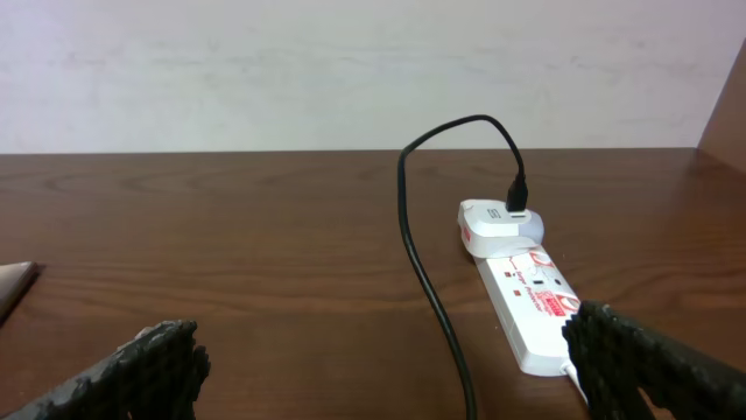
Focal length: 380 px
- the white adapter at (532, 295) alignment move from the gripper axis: Right 12.9 centimeters, then down 11.8 centimeters.
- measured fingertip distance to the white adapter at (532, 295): 24.8 centimeters.
